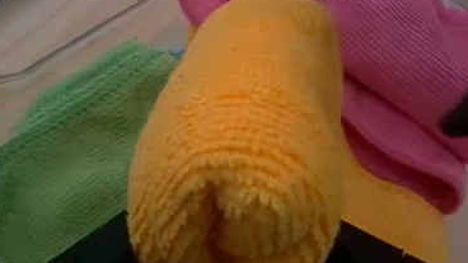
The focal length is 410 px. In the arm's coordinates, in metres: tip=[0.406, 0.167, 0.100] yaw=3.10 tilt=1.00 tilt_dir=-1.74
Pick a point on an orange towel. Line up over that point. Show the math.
Orange towel: pixel (248, 181)
Spot straight below the gripper: (229, 224)
Error right in the image ~ -0.008 m (measured in the arm's xy plane; from this camera angle, the point appears right of the landing spot)
Error up in the image ~ -0.012 m (measured in the arm's xy plane; from this camera angle, the point appears above the landing spot)
Image right, in the arm's axes = (cos(yaw), sin(yaw)) = (cos(3.10), sin(3.10)) = (-0.999, 0.042)
Image up, in the arm's axes = (-sin(yaw), cos(yaw)) = (-0.042, -0.999)
Move = error right * image right + error up * image up = -0.008 * (-0.999, 0.042) + (-0.012) * (-0.042, -0.999) = (0.008, 0.012) m
Target = tip + move = (0.406, 0.167) + (0.008, 0.012) = (0.414, 0.179) m
Distance to move = sqrt(0.008**2 + 0.012**2) = 0.014 m
Lined up to begin with (within 0.02 m)? 0.014 < 0.02, so yes
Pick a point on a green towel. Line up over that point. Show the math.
Green towel: pixel (51, 178)
Spot straight below the gripper: (229, 224)
Error right in the image ~ -0.054 m
Error up in the image ~ 0.032 m
Image right, in the arm's axes = (cos(yaw), sin(yaw)) = (cos(3.10), sin(3.10)) = (-0.999, 0.042)
Image up, in the arm's axes = (-sin(yaw), cos(yaw)) = (-0.042, -0.999)
Move = error right * image right + error up * image up = -0.054 * (-0.999, 0.042) + 0.032 * (-0.042, -0.999) = (0.053, -0.034) m
Target = tip + move = (0.406, 0.167) + (0.053, -0.034) = (0.459, 0.133) m
Distance to move = sqrt(0.053**2 + (-0.034)**2) = 0.063 m
Lined up to begin with (within 0.02 m)? 0.063 >= 0.02, so no
